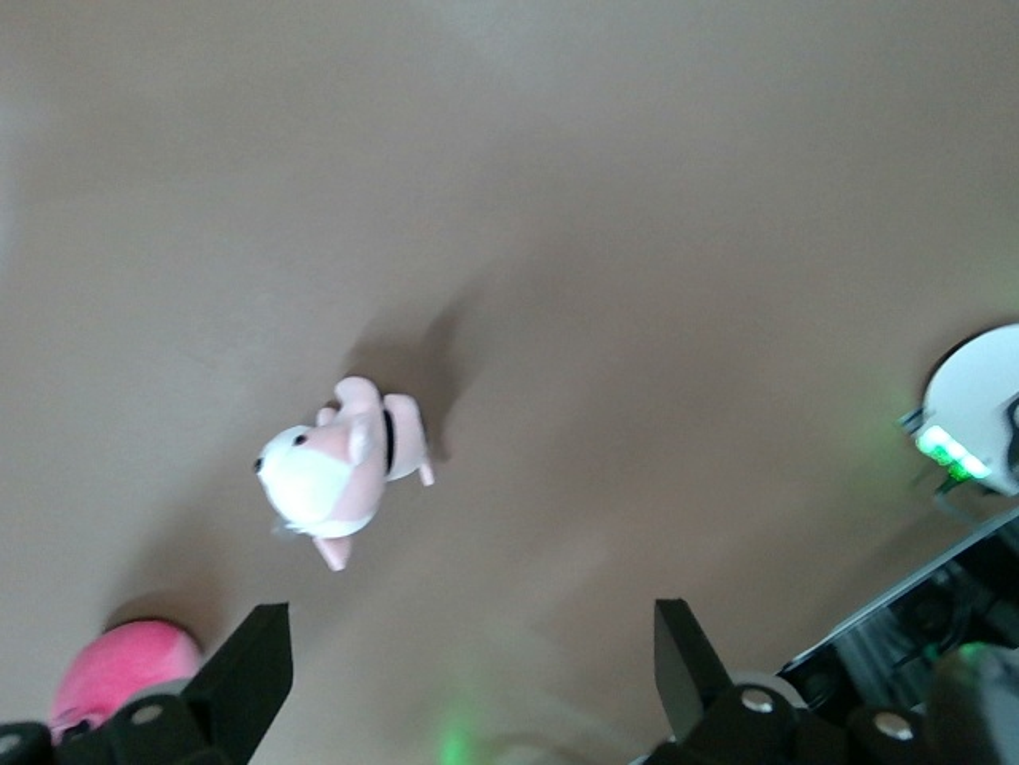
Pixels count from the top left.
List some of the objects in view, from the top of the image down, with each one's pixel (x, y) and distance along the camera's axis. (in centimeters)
1. pink plush toy: [327, 480], 53.7 cm
2. pink plush toy: [132, 659], 76.6 cm

